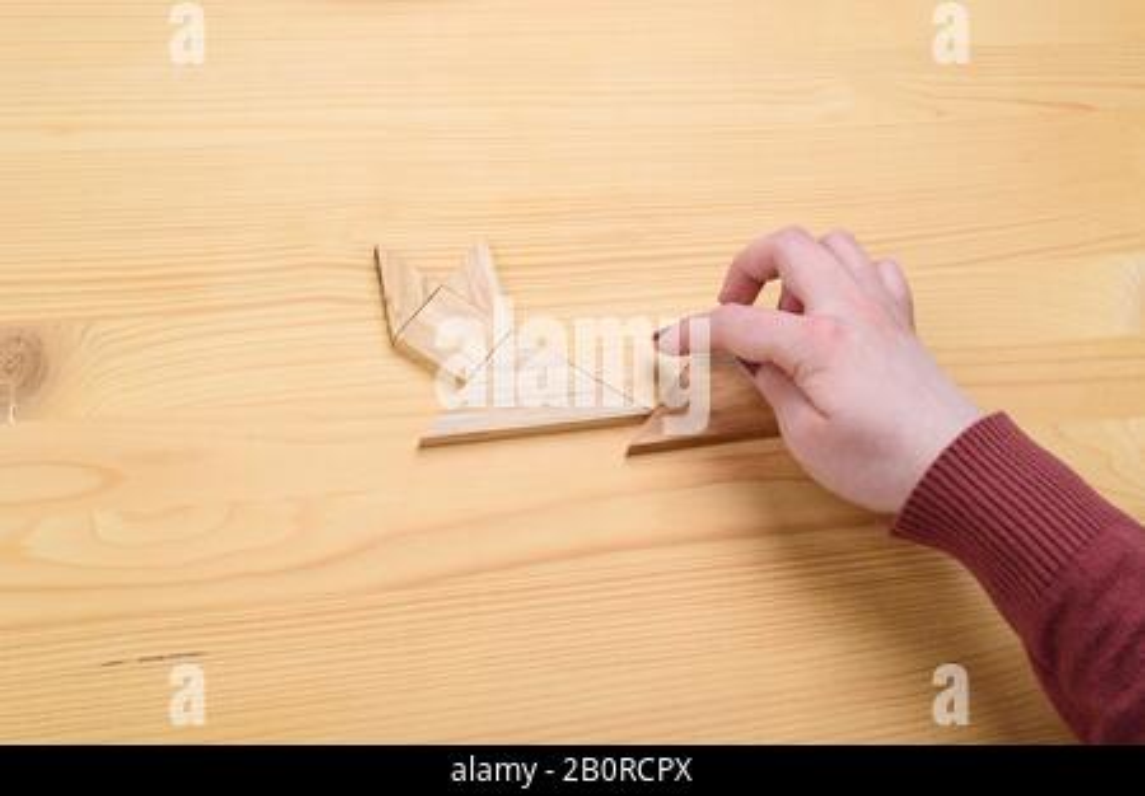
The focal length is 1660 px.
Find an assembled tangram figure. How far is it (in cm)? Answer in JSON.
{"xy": [512, 362], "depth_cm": 76.2}
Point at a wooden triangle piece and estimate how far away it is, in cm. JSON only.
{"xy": [530, 400], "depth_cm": 75.3}
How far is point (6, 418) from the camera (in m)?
0.735
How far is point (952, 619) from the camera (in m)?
0.727
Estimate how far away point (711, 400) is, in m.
0.760
